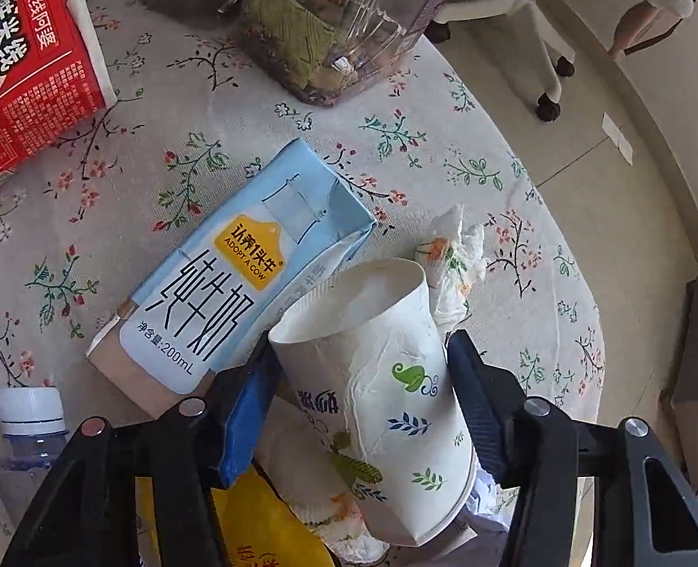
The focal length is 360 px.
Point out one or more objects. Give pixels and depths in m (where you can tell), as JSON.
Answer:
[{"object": "crumpled paper cup", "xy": [390, 380], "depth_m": 0.089}, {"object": "noodle cup", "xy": [15, 75]}, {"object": "milk carton", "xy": [247, 278], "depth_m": 0.127}]

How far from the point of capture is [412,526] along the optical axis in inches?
3.49

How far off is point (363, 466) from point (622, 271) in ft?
2.885

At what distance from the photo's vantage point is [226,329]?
0.123 m

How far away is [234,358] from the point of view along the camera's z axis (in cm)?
12.3

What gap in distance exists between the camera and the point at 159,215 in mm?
145

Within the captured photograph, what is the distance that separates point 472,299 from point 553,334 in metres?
0.071

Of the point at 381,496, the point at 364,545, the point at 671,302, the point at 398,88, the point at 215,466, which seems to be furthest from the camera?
the point at 671,302

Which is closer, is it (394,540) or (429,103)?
(394,540)

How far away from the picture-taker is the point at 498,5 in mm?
583

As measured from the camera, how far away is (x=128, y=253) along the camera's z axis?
0.137m

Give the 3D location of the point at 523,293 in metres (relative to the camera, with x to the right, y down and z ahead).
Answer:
(0.106, 0.008, 0.200)

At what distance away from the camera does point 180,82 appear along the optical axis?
0.516 feet

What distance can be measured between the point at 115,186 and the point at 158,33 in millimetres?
109

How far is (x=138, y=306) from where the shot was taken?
0.108 m

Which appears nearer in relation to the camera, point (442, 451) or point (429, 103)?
point (442, 451)

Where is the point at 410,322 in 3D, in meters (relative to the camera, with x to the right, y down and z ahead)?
(0.016, 0.010, 0.092)

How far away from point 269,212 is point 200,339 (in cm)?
5.3
